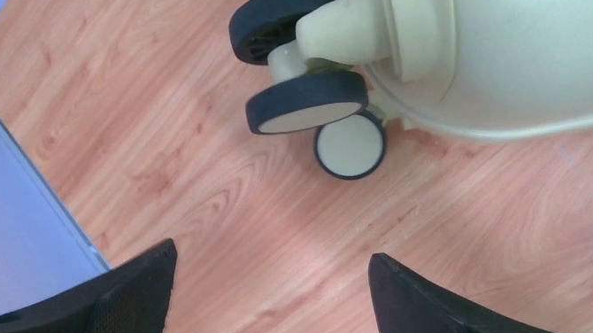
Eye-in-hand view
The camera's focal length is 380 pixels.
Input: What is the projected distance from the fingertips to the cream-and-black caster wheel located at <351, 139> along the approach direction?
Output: 155 millimetres
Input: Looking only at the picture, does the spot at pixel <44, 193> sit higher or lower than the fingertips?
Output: higher
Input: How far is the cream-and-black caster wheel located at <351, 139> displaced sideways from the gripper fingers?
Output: 57 millimetres to the right
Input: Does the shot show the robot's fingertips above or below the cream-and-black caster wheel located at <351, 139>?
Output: below
